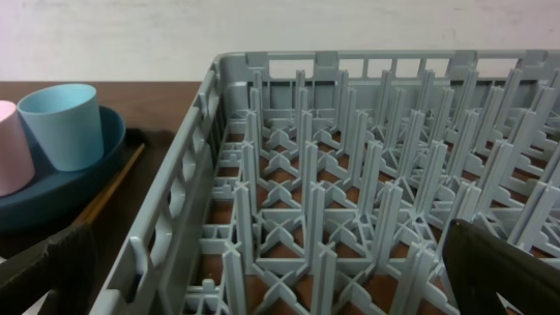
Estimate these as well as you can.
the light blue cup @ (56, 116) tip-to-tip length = 9.8 cm.
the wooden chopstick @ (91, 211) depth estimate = 32.7 cm.
